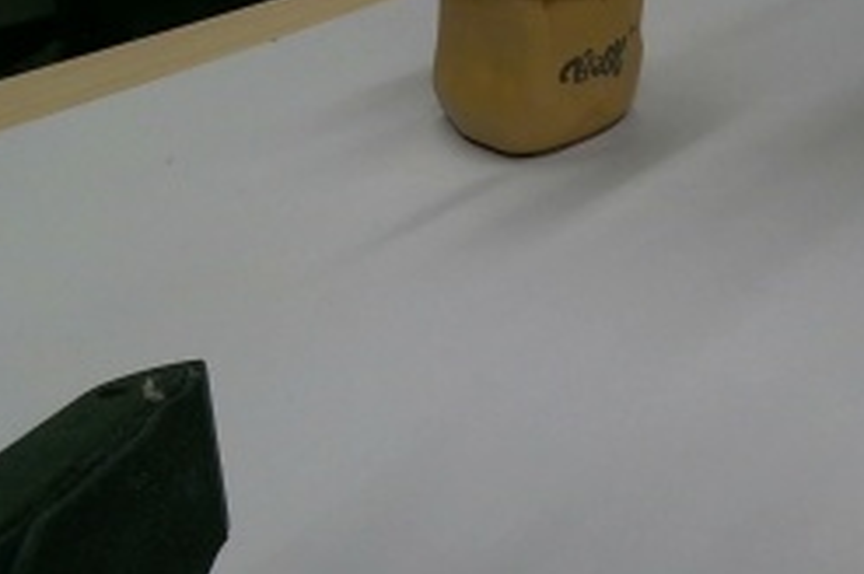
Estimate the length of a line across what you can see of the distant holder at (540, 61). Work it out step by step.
Real size ≈ 7.8 cm
Opposite edges: (435, 61), (638, 61)
Size in the image = 638 − 435 = 203 px
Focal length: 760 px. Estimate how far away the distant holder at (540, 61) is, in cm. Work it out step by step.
Depth = focal length × real size ÷ size in the image = 760 × 7.8 ÷ 203 = 29.2 cm
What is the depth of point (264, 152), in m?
0.300
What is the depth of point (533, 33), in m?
0.263
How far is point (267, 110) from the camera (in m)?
0.323
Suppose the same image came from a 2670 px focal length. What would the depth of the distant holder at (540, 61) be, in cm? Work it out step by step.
Depth = focal length × real size ÷ size in the image = 2670 × 7.8 ÷ 203 = 102.6 cm
